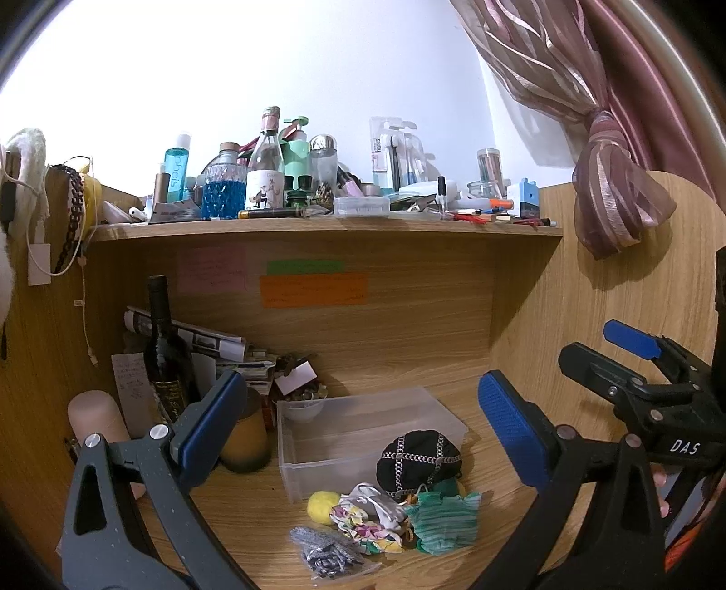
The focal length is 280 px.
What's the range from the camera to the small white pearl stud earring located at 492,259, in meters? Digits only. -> small white pearl stud earring not visible
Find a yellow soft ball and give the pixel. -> 322,505
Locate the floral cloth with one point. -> 363,521
